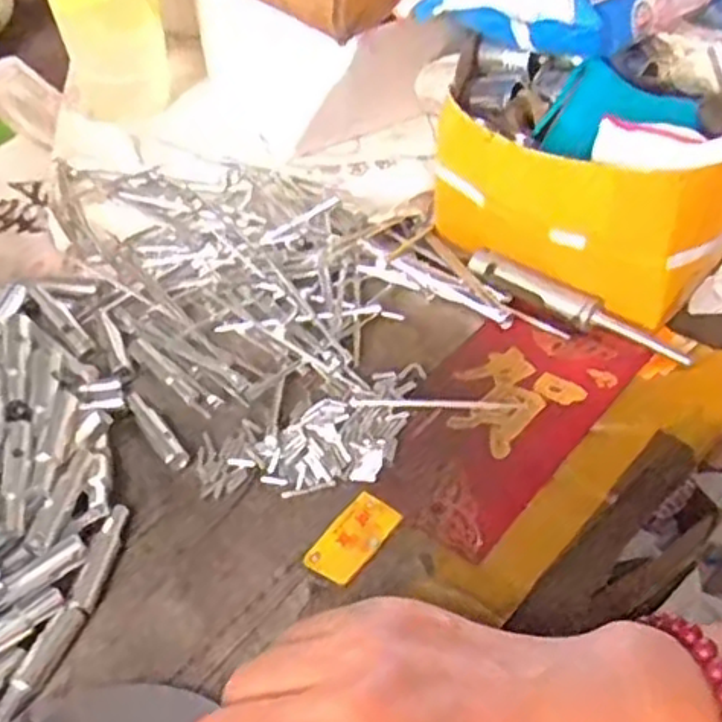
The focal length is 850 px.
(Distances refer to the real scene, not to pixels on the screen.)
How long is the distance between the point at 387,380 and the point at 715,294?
0.19 m

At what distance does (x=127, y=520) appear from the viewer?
39.0cm

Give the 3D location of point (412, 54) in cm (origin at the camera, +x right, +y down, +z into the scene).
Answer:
(3.6, -19.8, 58.0)

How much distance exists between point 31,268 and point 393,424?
24.0 cm

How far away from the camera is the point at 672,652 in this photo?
262 millimetres

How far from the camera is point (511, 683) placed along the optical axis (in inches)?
9.73

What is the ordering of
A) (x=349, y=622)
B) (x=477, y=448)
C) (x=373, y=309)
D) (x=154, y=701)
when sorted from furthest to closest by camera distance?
1. (x=373, y=309)
2. (x=477, y=448)
3. (x=154, y=701)
4. (x=349, y=622)

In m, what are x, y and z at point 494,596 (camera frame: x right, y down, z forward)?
(0.057, 0.100, 0.349)

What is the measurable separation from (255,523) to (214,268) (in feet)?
0.54

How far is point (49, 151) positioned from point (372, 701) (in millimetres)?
481

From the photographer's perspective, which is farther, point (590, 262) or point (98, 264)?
point (98, 264)

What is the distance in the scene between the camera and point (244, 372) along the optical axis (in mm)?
454

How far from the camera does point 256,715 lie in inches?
9.68

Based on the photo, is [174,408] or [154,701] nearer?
[154,701]

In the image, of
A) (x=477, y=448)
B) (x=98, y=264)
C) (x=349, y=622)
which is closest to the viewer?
(x=349, y=622)

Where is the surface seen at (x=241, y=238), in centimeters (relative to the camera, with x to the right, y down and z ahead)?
(-6.6, -6.7, 49.9)

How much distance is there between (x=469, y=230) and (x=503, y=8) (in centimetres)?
11.5

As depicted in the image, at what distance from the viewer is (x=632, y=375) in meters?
0.44

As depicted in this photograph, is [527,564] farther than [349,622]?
Yes

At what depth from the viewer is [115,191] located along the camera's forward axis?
0.56 m

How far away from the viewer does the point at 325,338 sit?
17.99 inches

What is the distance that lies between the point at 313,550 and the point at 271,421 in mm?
79

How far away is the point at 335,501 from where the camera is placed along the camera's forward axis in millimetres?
395
